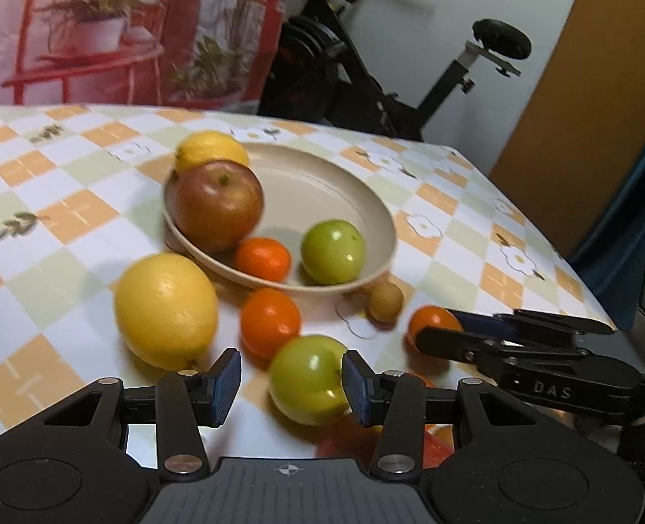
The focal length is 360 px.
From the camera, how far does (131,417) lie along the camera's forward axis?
8.6 cm

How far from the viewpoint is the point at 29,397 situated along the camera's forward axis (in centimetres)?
13.6

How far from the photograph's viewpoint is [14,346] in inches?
5.91

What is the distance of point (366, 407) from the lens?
104 mm

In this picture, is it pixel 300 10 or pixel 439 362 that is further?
pixel 300 10

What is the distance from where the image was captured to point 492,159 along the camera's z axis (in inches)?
53.46

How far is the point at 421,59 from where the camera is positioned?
4.215ft

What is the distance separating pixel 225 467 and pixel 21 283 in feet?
0.726

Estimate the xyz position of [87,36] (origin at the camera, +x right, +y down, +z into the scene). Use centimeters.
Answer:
(-52.1, -53.0, 57.5)

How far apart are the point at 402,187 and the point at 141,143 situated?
312mm

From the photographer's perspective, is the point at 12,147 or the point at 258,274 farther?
the point at 12,147

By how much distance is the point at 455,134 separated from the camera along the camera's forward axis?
1.386 metres

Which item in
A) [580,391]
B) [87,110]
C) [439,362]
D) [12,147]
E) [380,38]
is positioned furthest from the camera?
[380,38]

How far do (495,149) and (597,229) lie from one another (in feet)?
2.286

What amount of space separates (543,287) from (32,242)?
1.688 feet

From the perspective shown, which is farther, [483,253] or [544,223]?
[544,223]

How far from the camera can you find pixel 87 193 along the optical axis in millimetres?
261

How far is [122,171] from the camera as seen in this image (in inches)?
11.69

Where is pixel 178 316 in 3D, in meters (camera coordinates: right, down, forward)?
(-0.067, 0.026, 0.159)

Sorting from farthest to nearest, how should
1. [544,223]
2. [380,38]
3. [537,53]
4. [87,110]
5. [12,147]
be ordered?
[380,38] > [537,53] > [544,223] > [87,110] > [12,147]

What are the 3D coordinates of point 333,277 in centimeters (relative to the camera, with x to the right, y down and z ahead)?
(0.8, 1.0, 24.3)

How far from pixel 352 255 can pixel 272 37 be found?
121.0 cm

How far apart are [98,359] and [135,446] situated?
56mm
